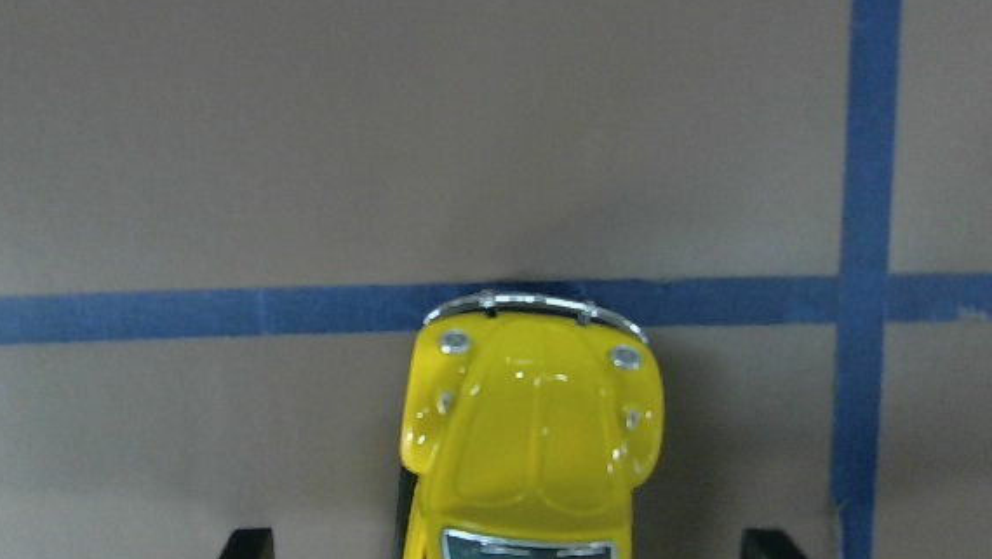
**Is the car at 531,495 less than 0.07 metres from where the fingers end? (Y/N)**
Y

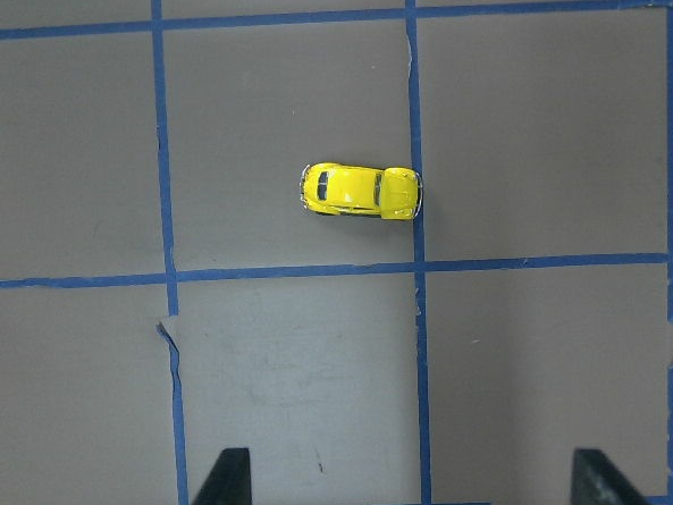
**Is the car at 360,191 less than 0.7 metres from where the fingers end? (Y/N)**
Y

